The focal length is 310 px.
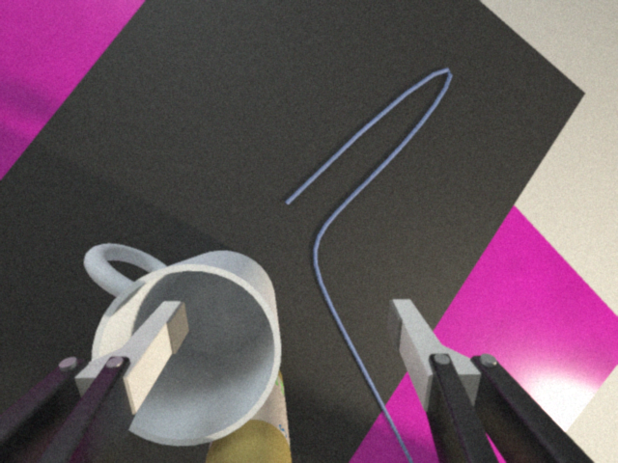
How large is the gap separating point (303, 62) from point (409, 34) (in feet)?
0.321

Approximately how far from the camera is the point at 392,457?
26.8cm

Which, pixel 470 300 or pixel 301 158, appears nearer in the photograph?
pixel 301 158

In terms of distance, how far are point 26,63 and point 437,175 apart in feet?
1.094

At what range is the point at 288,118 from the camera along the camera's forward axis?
0.256 metres

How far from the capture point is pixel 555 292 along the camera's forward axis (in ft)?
0.949

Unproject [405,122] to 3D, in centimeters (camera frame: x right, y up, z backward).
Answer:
(8.3, 9.5, -26.9)

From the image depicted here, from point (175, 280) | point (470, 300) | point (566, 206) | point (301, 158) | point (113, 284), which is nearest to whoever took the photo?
point (113, 284)

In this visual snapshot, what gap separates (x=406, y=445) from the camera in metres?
0.270

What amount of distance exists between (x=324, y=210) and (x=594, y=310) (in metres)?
0.275

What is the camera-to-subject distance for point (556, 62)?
3.216ft

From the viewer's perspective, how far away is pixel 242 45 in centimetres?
25.1

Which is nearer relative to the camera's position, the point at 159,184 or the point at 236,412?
the point at 236,412

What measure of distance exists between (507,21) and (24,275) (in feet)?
4.229

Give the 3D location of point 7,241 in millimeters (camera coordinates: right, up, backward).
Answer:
(-221, -7, -228)

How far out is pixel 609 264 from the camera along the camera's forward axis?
1.006 metres

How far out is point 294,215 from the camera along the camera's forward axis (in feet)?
0.841
